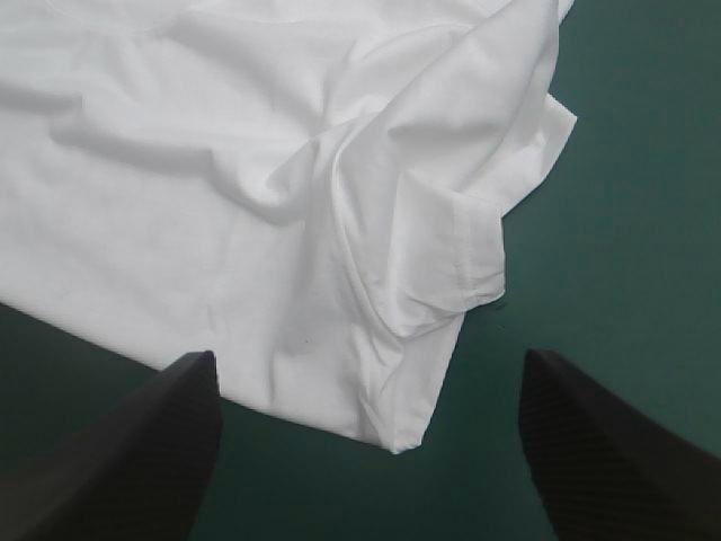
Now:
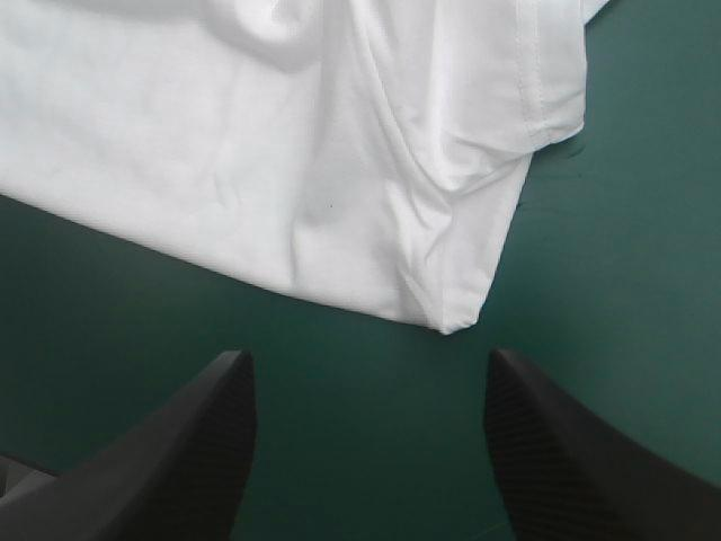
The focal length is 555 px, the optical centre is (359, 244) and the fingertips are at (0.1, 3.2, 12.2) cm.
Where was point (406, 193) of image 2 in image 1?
[367, 335]
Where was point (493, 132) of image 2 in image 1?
[437, 295]
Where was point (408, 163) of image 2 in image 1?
[370, 315]
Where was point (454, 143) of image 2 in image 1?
[407, 300]
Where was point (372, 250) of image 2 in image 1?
[338, 379]
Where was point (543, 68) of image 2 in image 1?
[473, 254]
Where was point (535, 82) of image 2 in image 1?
[468, 263]
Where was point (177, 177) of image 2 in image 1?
[176, 305]
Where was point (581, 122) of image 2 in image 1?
[502, 290]
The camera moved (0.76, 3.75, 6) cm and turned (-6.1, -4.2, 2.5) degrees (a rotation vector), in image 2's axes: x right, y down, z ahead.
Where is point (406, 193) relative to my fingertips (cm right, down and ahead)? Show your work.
Match in image 1: (367, 335)
Lens distortion: small
Corrected for the turn = (367, 335) rotated by (6.1, 4.2, -2.5) degrees = (410, 274)
Parallax in y = 274 - 193 = 81 px
Pixels from centre = 274 - 244 = 30 px
Depth = (focal length * move down - pixels from centre * move ahead) / parallax = (555 * 3.75 - 30 * 6) / 81 = (2081.25 - 180) / 81 = 1901.25 / 81 = 23.5 cm
Right of the camera = (x - centre x) * depth / focal length = (406 - 359) * 23.5 / 555 = 2.0 cm
Down from the camera = (y - centre y) * depth / focal length = (193 - 244) * 23.5 / 555 = -2.2 cm
From the fingertips = (right, down, depth) - fingertips = (2.0, -2.2, 23.5) - (0.1, 3.2, 12.2) = (1.9, -5.4, 11.3) cm
Between the fingers? no
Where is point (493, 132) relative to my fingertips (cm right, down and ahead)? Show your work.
Match in image 1: (437, 295)
Lens distortion: small
Corrected for the turn = (437, 295) rotated by (6.1, 4.2, -2.5) degrees = (480, 232)
Parallax in y = 232 - 132 = 100 px
Pixels from centre = 232 - 244 = -12 px
Depth = (focal length * move down - pixels from centre * move ahead) / parallax = (555 * 3.75 - (-12) * 6) / 100 = (2081.25 - (-72)) / 100 = 2153.25 / 100 = 21.5 cm
Right of the camera = (x - centre x) * depth / focal length = (493 - 359) * 21.5 / 555 = 5.2 cm
Down from the camera = (y - centre y) * depth / focal length = (132 - 244) * 21.5 / 555 = -4.3 cm
From the fingertips = (right, down, depth) - fingertips = (5.2, -4.3, 21.5) - (0.1, 3.2, 12.2) = (5.1, -7.5, 9.3) cm
Between the fingers? no
